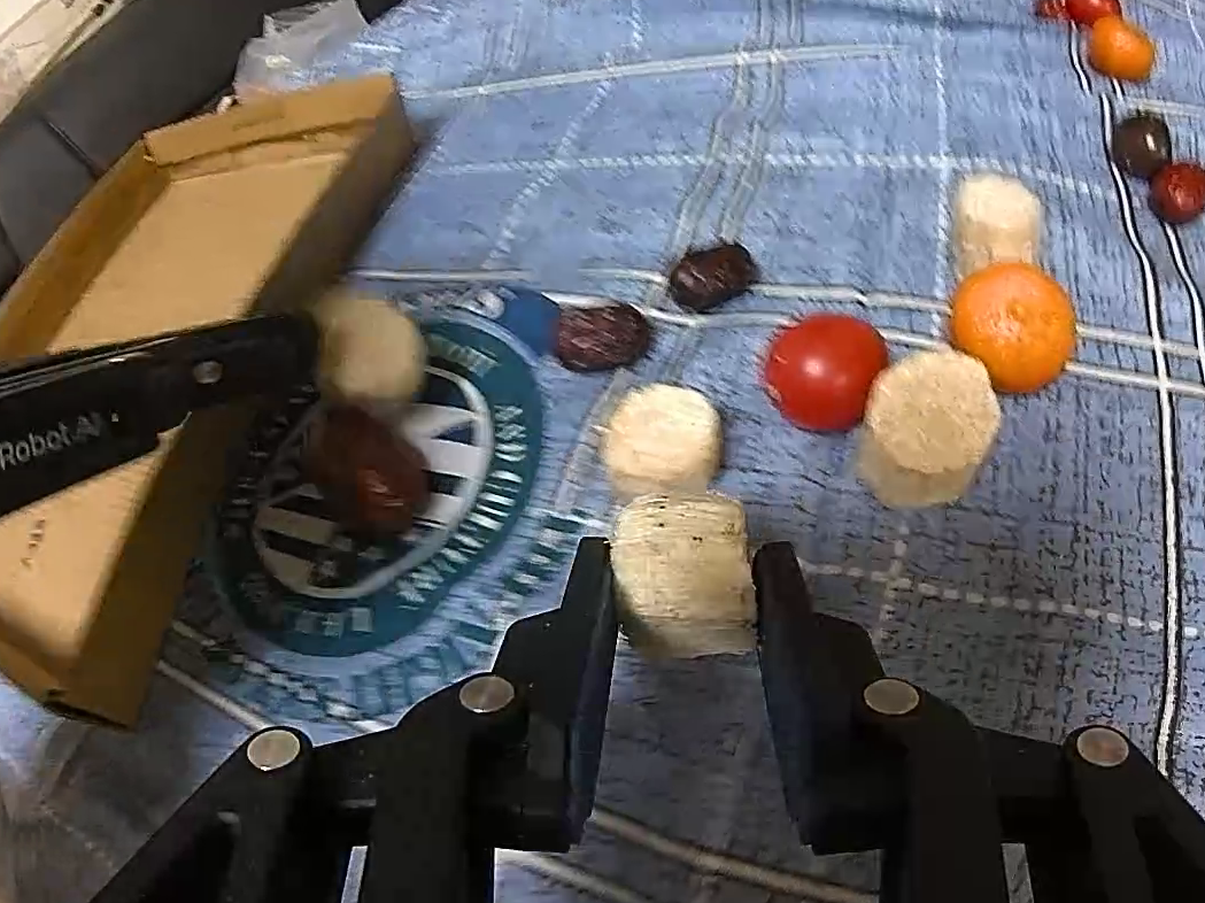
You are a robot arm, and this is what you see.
(1) A box must be placed so both the tomato @ (818, 373) and the dark date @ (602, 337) are to its right in the image. Which one should it sit just beside, the tomato @ (818, 373) or the dark date?
Solution: The dark date.
(2) Would 'it's to the right of the dark date' be a correct hint for locating the tomato @ (818, 373) in this photo?
Solution: Yes.
